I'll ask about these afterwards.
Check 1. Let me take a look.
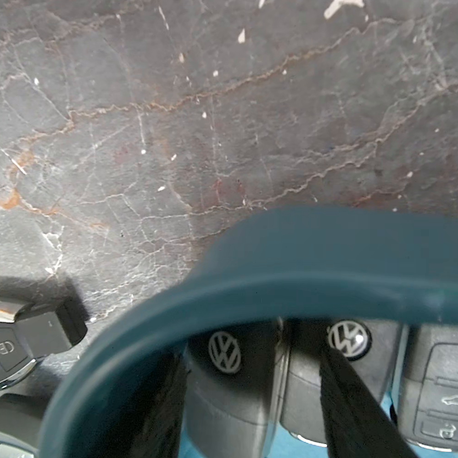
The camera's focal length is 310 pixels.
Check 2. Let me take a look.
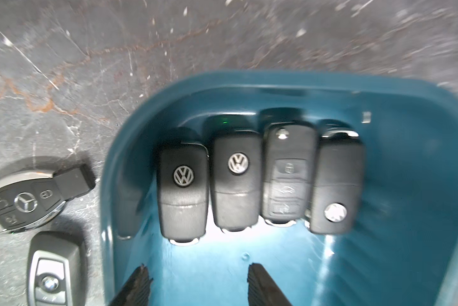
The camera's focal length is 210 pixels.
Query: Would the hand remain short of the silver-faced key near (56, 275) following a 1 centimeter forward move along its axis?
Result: yes
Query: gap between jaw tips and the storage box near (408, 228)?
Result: 11.9 centimeters
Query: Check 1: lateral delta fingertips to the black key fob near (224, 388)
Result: left by 0.8 centimeters
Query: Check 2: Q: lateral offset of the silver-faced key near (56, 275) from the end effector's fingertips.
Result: left by 9.9 centimeters
